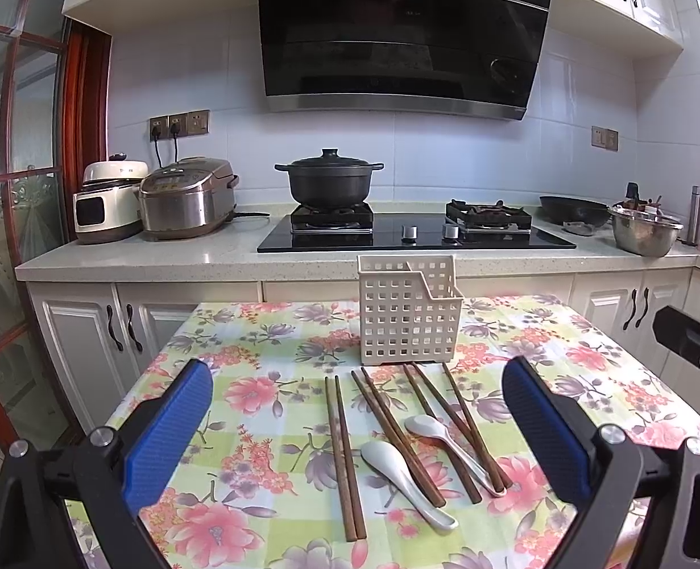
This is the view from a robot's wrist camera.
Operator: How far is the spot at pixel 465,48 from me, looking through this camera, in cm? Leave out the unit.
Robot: 86.3
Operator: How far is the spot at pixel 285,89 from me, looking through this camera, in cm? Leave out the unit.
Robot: 97.3
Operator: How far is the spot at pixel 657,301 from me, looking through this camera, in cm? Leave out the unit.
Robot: 78.4
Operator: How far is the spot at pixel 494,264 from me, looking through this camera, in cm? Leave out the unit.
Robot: 69.4
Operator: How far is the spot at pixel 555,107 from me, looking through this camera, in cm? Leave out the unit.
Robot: 110.9
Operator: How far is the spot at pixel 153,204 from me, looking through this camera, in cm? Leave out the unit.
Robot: 82.8
